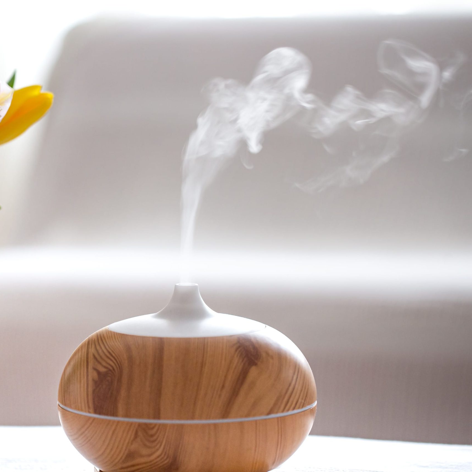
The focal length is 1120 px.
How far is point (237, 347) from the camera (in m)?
0.671
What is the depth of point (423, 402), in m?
1.164
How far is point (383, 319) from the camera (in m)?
1.178
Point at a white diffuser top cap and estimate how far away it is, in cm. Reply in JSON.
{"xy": [186, 319], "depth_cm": 70.0}
